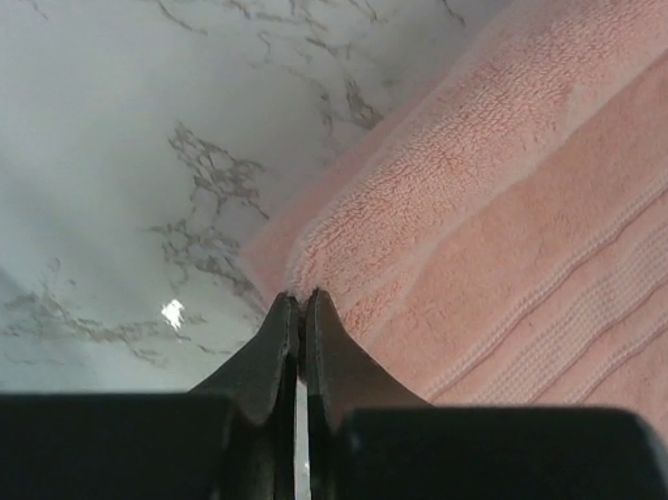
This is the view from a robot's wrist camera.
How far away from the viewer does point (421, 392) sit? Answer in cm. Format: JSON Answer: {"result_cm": 27.1}
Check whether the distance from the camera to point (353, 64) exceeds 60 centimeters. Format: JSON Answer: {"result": false}
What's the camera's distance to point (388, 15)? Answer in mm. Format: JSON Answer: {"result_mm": 264}
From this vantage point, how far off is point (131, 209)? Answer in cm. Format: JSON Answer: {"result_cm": 24.5}
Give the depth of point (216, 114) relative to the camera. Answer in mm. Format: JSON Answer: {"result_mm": 249}
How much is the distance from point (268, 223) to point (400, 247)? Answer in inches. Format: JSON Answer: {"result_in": 4.3}
